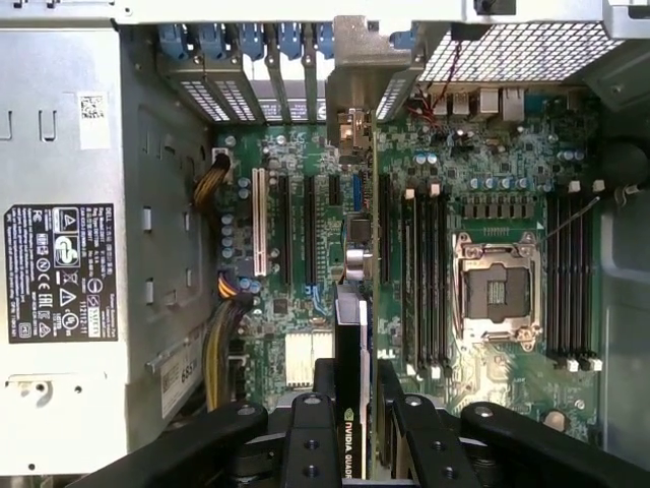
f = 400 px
Operator: Estimate how far from the lens the gpu at (x=349, y=337) is. Answer in centimeters. Number only.
Robot: 14.4
Operator: Camera distance of the motherboard at (x=476, y=174)? Answer in centimeters. Number only.
Robot: 33.3
Operator: Estimate the distance from the camera to the spot at pixel (x=531, y=355). Answer in centimeters. Number only.
Robot: 34.0
Operator: Tell me the distance from the camera to the spot at pixel (x=625, y=34). Answer in centimeters. Number only.
Robot: 19.8
Operator: Could you work out the distance between the motherboard at (x=476, y=174) and the spot at pixel (x=86, y=319)? Answer in centimeters. Number only.
Robot: 29.5
Operator: Distance, the spot at pixel (x=88, y=205) to the gpu at (x=349, y=337)? Answer in centimeters. Number only.
Robot: 13.6
Operator: What's the z-distance of the spot at pixel (x=577, y=82) from the camera? Answer in centimeters. Number only.
Robot: 29.8
